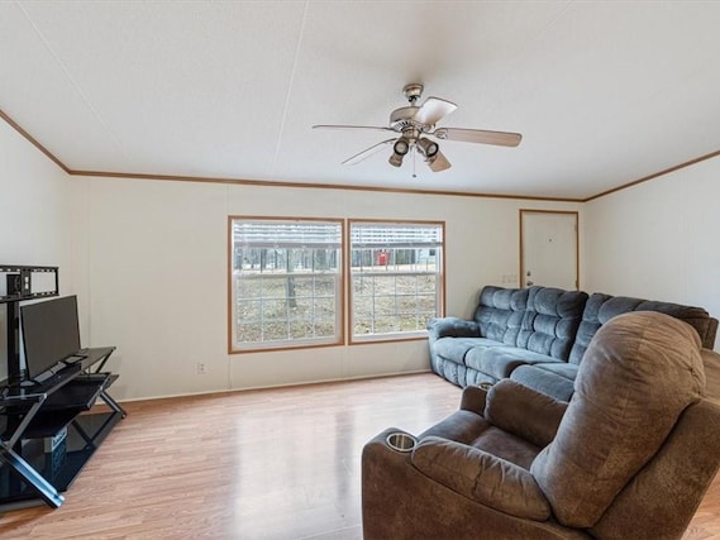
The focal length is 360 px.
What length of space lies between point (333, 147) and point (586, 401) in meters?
2.73

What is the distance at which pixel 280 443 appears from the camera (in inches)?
107

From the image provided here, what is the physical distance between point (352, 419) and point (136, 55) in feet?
9.76

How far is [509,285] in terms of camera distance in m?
5.04

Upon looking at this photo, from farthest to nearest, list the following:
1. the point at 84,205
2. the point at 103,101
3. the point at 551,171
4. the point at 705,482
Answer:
the point at 551,171 > the point at 84,205 > the point at 103,101 > the point at 705,482

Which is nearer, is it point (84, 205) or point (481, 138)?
point (481, 138)

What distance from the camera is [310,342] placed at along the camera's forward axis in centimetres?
423

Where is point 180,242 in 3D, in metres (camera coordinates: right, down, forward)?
(-1.88, -0.29, 3.75)

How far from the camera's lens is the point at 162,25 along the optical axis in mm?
1696

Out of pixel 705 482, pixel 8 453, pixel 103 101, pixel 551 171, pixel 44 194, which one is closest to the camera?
pixel 705 482

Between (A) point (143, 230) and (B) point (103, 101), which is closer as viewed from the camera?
(B) point (103, 101)

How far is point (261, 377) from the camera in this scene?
3990 millimetres

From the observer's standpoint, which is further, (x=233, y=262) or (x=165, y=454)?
(x=233, y=262)

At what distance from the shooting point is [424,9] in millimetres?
1672

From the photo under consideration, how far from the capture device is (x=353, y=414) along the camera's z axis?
3271 mm

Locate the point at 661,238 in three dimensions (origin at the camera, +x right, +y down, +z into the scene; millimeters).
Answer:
(3610, -379, 4384)

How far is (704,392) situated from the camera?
1.04 metres

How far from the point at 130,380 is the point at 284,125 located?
2930mm

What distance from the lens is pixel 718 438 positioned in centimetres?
95

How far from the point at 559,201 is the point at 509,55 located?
3856 millimetres

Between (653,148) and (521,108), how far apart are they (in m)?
2.02

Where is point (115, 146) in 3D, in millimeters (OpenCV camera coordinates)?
(-2032, -1031, 2966)

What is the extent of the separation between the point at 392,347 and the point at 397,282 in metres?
0.82
